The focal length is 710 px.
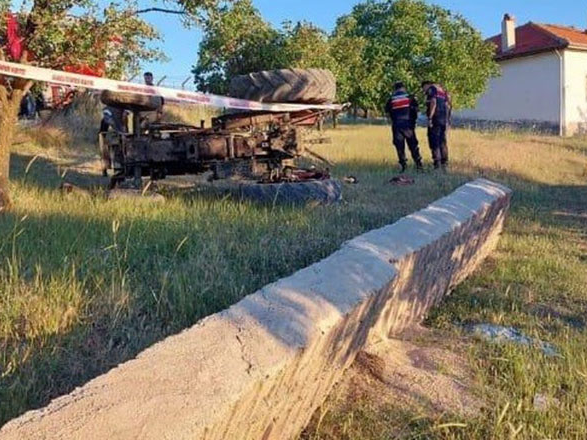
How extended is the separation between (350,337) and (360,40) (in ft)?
83.2

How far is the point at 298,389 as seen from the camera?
278 cm

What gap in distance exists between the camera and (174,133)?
7.72 metres

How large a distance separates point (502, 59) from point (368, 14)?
312 inches

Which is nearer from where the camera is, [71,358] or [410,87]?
[71,358]

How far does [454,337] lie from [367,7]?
2996cm

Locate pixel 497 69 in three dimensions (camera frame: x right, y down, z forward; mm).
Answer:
(9123, -6740, 32333)

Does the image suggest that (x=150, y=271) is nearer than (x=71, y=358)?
No

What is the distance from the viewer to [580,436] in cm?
294

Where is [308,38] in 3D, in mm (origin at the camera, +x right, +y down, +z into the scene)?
(470, -5743, 22639)

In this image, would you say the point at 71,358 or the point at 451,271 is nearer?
the point at 71,358

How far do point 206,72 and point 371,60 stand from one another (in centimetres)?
871

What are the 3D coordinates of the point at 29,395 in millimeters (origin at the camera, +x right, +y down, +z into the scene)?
(-995, 661, 2661)

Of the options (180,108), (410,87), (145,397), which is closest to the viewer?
(145,397)

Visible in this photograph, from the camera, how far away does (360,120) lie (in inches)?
1313

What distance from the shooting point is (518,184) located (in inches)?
463

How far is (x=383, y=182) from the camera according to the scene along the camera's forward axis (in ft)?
33.6

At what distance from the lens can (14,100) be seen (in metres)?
6.57

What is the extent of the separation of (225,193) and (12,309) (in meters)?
4.55

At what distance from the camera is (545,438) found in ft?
9.26

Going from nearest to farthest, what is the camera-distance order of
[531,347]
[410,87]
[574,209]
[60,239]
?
1. [531,347]
2. [60,239]
3. [574,209]
4. [410,87]

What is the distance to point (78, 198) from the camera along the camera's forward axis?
715 centimetres

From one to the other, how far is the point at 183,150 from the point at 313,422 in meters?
5.05
